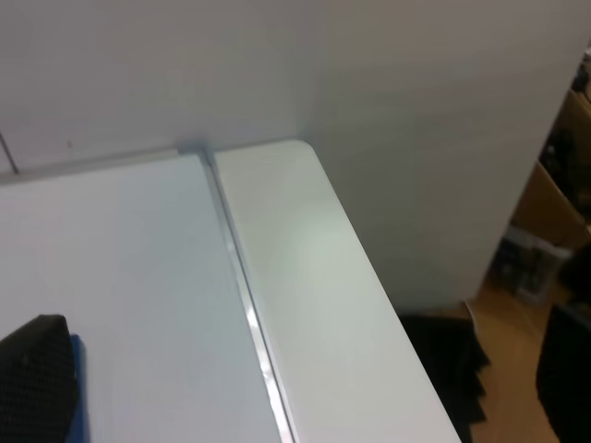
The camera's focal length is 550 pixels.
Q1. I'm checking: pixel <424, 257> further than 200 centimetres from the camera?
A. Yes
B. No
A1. B. No

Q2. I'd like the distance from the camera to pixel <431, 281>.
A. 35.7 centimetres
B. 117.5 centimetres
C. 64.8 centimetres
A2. B. 117.5 centimetres

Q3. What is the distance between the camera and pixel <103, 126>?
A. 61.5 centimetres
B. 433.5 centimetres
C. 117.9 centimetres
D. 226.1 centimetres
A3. A. 61.5 centimetres

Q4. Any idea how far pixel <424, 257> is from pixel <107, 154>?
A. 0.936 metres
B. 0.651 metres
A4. B. 0.651 metres

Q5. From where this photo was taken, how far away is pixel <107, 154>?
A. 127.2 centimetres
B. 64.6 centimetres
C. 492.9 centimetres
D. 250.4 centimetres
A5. B. 64.6 centimetres

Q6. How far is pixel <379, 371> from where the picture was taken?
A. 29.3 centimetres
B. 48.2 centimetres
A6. B. 48.2 centimetres

